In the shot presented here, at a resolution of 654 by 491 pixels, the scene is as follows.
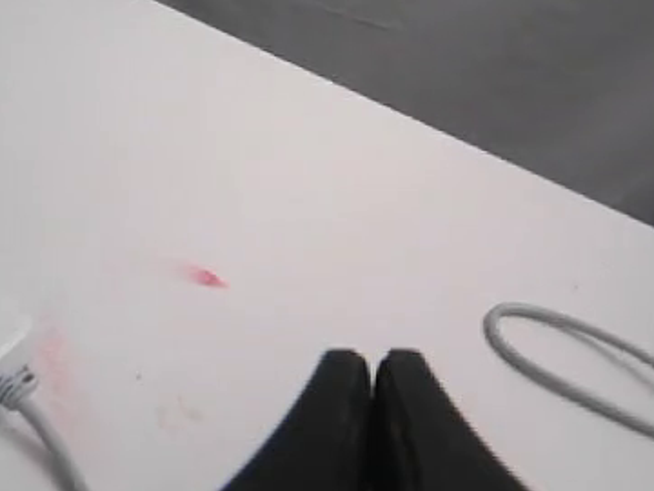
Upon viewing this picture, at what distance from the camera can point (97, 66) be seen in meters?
0.66

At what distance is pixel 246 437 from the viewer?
43.5cm

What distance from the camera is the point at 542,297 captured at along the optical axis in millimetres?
571

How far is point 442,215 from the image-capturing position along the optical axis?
61.7 centimetres

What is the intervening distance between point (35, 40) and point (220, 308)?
292 millimetres

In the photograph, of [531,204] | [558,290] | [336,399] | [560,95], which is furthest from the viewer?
[560,95]

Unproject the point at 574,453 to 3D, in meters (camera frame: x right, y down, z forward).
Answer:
(0.132, 0.110, 0.477)

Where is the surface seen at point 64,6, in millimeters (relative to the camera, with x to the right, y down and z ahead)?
(-208, -190, 716)

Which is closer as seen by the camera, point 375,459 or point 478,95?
point 375,459

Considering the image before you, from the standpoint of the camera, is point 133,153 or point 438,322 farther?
point 133,153

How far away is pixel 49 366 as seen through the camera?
1.437 feet

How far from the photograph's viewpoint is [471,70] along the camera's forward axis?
1.15 metres

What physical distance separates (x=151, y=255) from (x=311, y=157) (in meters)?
0.16

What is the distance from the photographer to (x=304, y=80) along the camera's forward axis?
0.72 m

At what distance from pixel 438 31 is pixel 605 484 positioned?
2.562 feet

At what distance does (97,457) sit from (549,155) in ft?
2.93

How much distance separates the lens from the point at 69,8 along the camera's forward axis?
2.349 feet

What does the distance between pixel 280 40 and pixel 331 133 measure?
1.950ft

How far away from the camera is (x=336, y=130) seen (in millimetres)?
674

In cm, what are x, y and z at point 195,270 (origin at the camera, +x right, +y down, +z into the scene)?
(-7.5, 1.4, 51.6)

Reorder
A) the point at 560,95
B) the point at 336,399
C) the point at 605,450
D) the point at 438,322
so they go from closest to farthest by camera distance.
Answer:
the point at 336,399 < the point at 605,450 < the point at 438,322 < the point at 560,95

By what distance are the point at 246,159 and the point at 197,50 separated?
0.488 feet

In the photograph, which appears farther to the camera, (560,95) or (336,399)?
(560,95)
